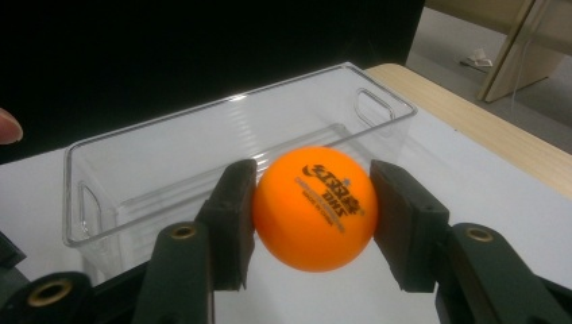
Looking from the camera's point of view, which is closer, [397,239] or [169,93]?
[397,239]

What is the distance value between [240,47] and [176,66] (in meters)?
0.259

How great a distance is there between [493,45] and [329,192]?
8.437 feet

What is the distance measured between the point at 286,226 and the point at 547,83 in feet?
7.332

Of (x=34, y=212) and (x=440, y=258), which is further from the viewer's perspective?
(x=34, y=212)

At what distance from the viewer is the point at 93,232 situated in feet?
0.645

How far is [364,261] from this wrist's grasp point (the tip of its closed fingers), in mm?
140

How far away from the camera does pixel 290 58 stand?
4.272 feet

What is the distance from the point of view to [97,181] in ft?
0.789

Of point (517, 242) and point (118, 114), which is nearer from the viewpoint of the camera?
point (517, 242)

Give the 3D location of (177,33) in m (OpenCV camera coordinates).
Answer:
(-0.375, -0.446, 1.012)

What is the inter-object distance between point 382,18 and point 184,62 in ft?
2.772

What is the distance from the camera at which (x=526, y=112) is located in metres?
1.482

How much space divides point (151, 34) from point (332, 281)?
104.4 centimetres

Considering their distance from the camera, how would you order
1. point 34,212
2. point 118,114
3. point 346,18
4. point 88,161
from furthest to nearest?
point 346,18
point 118,114
point 34,212
point 88,161

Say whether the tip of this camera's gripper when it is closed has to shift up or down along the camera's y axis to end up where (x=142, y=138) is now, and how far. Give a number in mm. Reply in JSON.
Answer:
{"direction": "up", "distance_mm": 26}

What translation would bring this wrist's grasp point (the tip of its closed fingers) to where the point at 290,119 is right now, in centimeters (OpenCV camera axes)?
(-0.3, -5.0, 19.3)

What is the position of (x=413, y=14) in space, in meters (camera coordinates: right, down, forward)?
(0.513, -0.591, 1.166)

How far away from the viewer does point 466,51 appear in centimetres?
197.7

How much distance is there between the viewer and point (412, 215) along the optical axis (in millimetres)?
69

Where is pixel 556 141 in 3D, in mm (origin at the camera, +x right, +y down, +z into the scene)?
(1235, -95, 1328)

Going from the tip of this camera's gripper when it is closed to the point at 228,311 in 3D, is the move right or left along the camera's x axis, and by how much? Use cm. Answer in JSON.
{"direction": "left", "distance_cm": 4.8}

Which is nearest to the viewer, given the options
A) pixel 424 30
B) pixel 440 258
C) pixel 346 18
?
pixel 440 258

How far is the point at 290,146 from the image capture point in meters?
0.317

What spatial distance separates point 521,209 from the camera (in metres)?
0.253

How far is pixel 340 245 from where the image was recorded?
2.83 inches

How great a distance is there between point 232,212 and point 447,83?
6.470 feet
